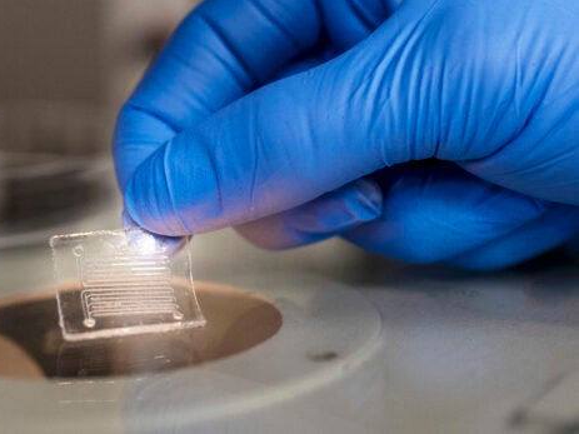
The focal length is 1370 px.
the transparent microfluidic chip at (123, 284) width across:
0.028 m
